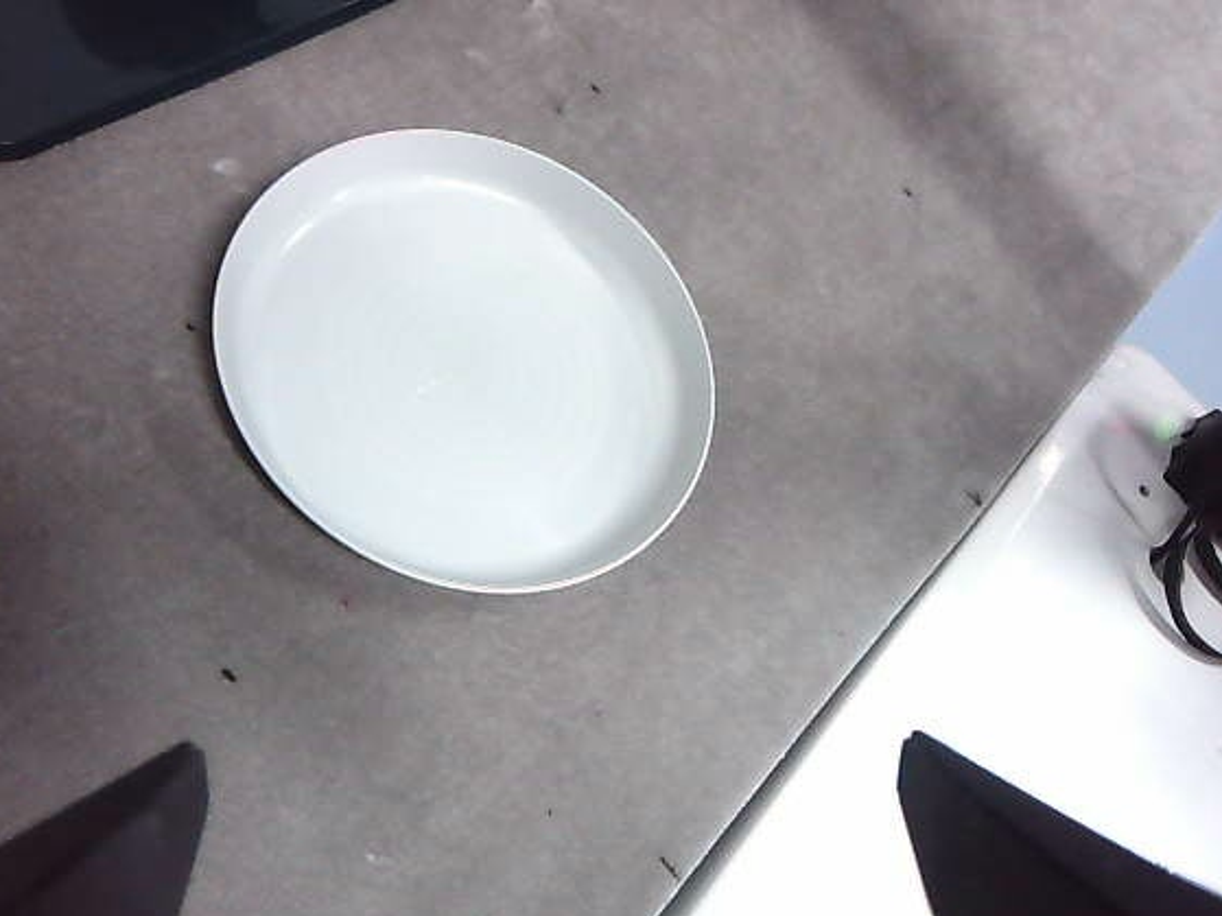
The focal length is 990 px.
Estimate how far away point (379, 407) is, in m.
0.35
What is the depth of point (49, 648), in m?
0.29
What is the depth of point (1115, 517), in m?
0.46
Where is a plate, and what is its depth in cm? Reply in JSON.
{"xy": [464, 363], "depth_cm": 37.1}
